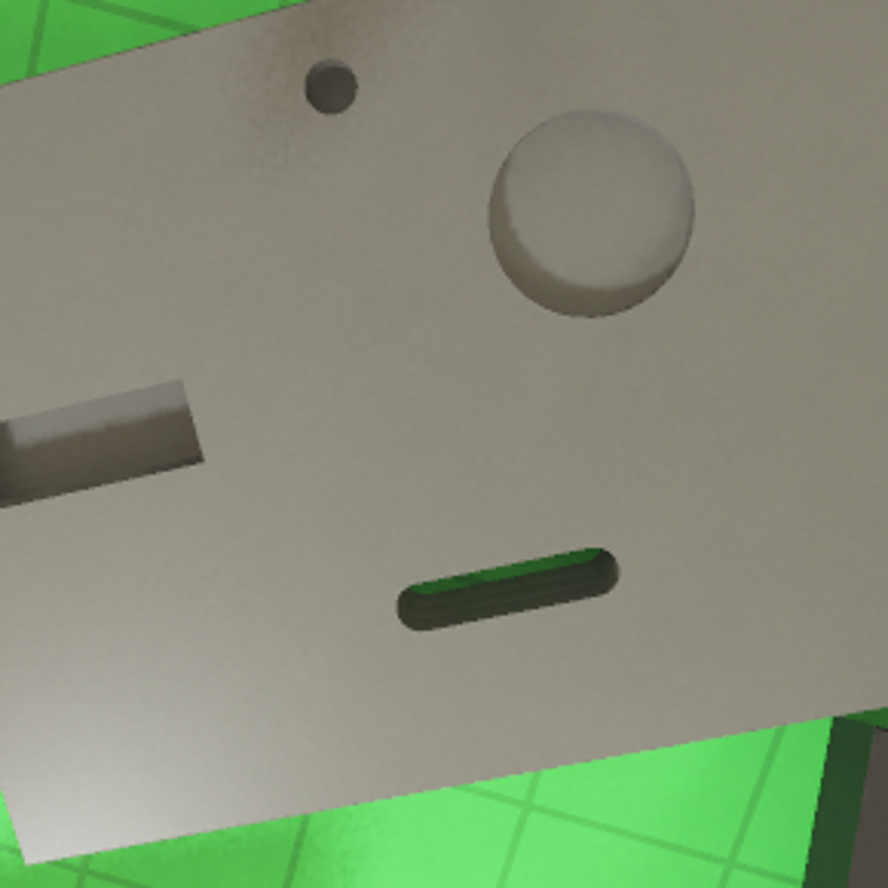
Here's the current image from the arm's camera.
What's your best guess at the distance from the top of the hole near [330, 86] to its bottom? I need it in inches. 0.2 in
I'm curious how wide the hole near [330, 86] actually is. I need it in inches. 0.3 in
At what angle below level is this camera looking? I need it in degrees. 80 deg
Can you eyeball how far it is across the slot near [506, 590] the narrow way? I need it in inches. 0.3 in
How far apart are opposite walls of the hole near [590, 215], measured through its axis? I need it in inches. 1.2 in
